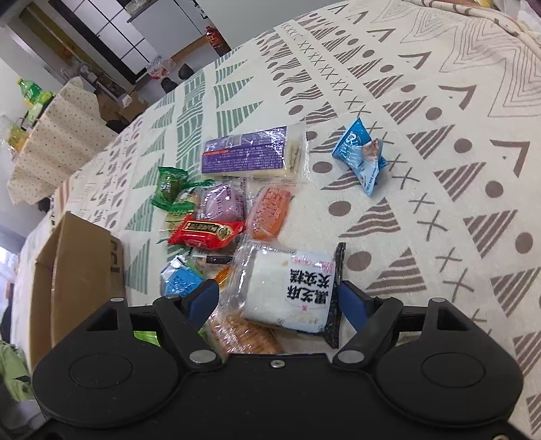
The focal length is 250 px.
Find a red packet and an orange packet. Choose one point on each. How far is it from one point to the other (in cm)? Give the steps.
Red packet: pixel (206, 232), depth: about 20.3 cm
Orange packet: pixel (271, 212), depth: about 20.7 cm
Difference in the image plane: about 5.6 cm
Depth difference = 20.7 - 20.3 = 0.4 cm
Straight-line distance = sqrt(difference in the image plane^2 + depth difference^2) = sqrt(5.6^2 + 0.4^2) = 5.6 cm
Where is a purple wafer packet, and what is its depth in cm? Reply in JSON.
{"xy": [250, 154], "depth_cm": 23.4}
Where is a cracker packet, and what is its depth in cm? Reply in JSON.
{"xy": [243, 335], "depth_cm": 15.7}
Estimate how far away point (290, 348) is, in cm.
15.9
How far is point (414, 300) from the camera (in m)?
0.136
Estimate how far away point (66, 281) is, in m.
0.183
